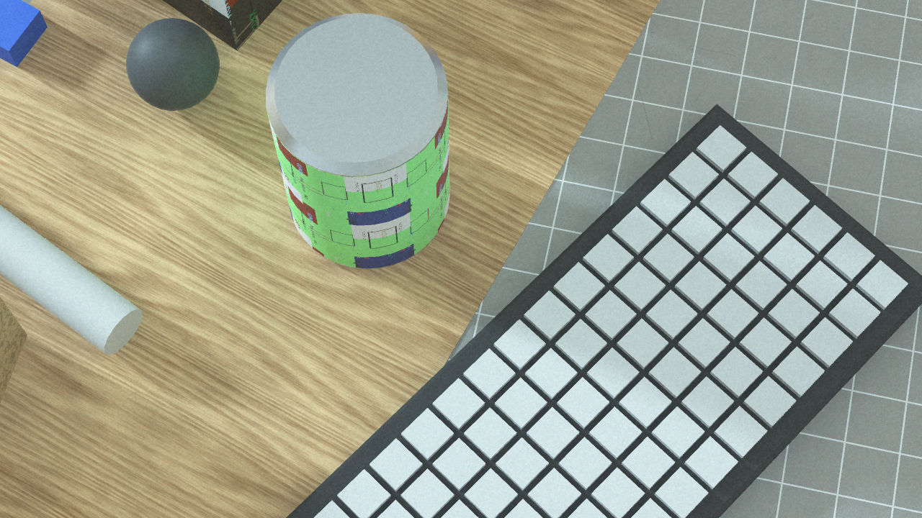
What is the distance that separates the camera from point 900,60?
82.7 centimetres

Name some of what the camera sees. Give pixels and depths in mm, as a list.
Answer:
- can (361, 138): 690 mm

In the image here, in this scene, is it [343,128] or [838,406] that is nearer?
[343,128]

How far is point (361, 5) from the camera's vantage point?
838 millimetres

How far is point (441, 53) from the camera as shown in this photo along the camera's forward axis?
828mm

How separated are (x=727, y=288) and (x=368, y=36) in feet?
0.65

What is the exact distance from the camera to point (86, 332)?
0.76 m

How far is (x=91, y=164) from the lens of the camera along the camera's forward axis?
2.646 feet

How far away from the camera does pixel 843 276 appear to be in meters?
0.77

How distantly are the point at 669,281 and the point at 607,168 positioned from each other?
0.226 ft

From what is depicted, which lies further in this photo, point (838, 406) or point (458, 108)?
point (458, 108)

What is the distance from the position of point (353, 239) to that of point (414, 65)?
0.09 meters

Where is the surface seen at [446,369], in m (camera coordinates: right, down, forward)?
(-0.006, 0.048, 0.755)

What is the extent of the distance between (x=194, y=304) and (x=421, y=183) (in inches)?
5.14

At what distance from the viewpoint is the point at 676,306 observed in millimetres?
762

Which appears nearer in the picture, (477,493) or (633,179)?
(477,493)

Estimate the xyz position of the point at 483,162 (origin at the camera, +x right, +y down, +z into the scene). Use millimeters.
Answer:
(11, -45, 807)

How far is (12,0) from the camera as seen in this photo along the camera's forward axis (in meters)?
0.82
